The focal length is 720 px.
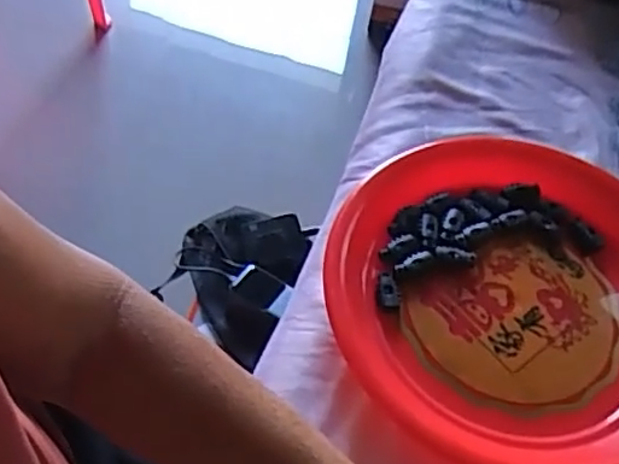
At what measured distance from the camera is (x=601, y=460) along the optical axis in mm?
433

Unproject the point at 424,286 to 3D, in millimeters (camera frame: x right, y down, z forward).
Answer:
(78, 38, 503)

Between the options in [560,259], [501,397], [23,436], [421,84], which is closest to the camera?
[23,436]

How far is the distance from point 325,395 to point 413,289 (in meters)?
0.099

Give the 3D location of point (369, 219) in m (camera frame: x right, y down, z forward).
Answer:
(0.042, -0.008, 0.518)

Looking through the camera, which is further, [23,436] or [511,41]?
[511,41]

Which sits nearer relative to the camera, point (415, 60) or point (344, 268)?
point (344, 268)

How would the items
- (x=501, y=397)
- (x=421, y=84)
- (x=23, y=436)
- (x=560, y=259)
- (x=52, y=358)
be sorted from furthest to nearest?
(x=421, y=84) → (x=560, y=259) → (x=501, y=397) → (x=52, y=358) → (x=23, y=436)

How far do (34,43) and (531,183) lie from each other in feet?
4.027

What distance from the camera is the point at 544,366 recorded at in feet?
1.582

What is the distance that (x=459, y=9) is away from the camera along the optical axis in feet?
2.200

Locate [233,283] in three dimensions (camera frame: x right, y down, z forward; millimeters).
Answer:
(-95, 65, 877)

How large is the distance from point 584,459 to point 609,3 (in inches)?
17.01

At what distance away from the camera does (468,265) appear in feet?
1.684

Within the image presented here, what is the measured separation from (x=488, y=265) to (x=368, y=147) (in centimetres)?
13.8

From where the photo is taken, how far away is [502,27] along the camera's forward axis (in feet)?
2.176

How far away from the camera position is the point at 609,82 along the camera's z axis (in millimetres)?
628

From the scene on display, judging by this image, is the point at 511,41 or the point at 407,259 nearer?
the point at 407,259

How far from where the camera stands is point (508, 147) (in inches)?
22.02

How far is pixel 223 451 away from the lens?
371 mm

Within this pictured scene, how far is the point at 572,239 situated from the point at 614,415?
0.133 metres

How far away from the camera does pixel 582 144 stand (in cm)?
59.7

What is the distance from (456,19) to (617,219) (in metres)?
0.235
